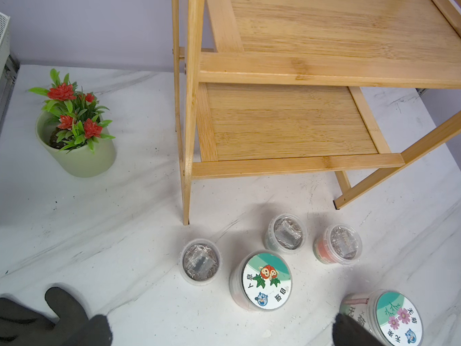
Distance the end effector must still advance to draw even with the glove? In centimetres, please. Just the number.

14.3

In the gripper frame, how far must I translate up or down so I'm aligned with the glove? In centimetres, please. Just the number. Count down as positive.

+22.0

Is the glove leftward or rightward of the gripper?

left

